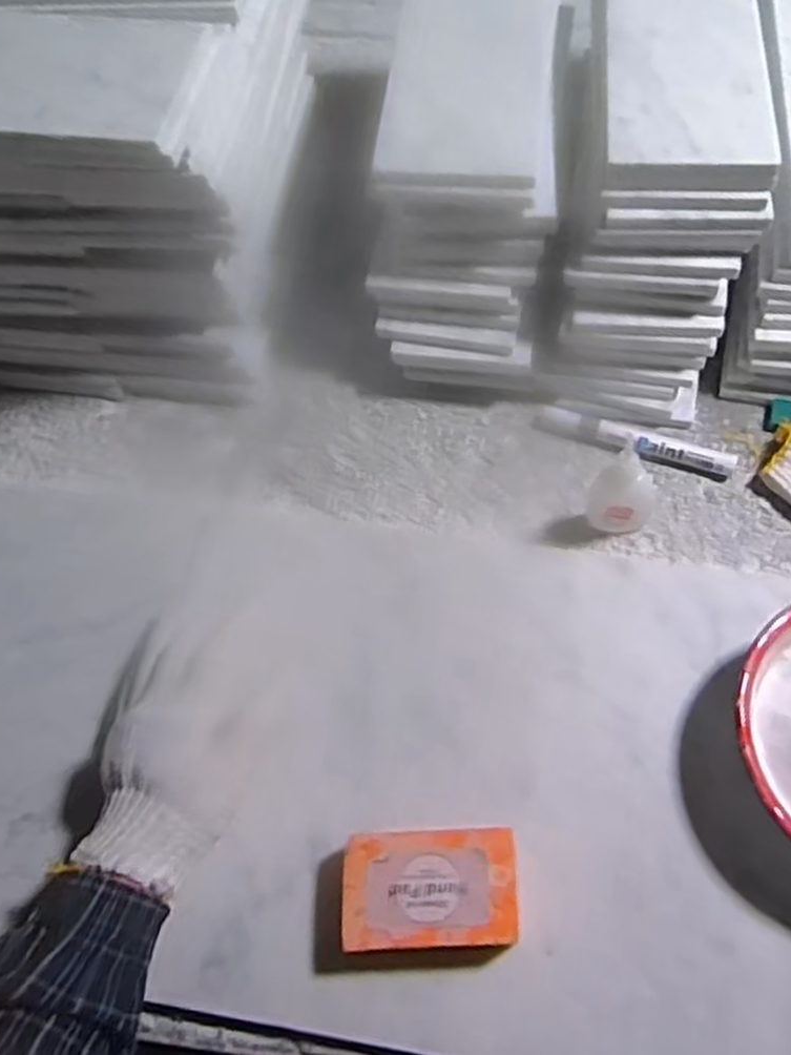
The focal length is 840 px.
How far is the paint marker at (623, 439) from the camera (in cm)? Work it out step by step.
Edge pixels: (537, 415), (739, 471)
True size parallel to the image plane: about 15.4 cm
Apparent size = sqrt((739 - 537)^2 + (471 - 415)^2) = 210 px
Depth = focal length * true size / apparent size = 840 * 15.4 / 210 = 61.6 cm
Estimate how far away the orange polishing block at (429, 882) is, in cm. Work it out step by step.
Edge pixels: (341, 890), (518, 890)
True size parallel to the image plane: about 9.8 cm
Apparent size = 518 - 341 = 177 px
Depth = focal length * true size / apparent size = 840 * 9.8 / 177 = 46.5 cm
